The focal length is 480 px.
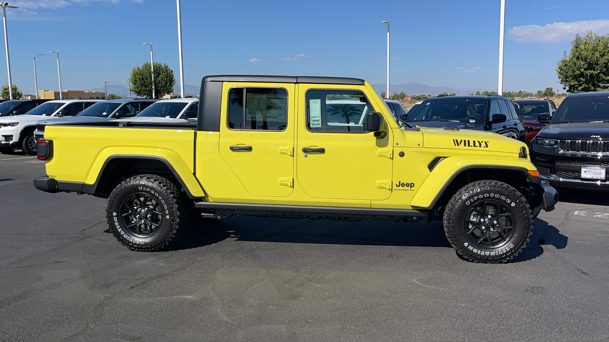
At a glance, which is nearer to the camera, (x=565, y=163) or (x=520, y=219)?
(x=520, y=219)

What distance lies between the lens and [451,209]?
4.92 meters

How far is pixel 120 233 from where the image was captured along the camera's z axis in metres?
5.27

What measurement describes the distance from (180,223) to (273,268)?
1170mm

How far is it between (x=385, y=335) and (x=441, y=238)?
2764 mm

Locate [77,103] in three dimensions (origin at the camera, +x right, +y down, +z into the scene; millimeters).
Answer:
(-7941, -2367, 16906)

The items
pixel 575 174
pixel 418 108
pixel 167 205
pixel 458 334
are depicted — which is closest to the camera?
pixel 458 334

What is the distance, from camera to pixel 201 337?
341 centimetres

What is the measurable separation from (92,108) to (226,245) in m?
11.6

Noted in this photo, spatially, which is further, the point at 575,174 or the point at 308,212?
the point at 575,174

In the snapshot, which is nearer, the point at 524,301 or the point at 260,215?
the point at 524,301

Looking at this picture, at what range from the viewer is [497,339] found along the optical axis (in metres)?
3.39

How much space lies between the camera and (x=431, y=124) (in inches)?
373

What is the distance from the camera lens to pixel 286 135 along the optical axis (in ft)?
16.5

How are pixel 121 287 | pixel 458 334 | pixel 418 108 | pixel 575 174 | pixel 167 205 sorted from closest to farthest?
pixel 458 334
pixel 121 287
pixel 167 205
pixel 575 174
pixel 418 108

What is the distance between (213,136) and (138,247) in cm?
147

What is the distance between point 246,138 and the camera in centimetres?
506

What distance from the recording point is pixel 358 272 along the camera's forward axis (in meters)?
4.73

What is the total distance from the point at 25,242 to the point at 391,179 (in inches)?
168

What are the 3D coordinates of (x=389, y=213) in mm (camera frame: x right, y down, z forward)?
(879, 444, 5008)

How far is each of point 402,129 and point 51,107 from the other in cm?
1497

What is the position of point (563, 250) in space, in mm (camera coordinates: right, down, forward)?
(2921, 898, 5434)

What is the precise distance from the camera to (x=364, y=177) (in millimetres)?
4980
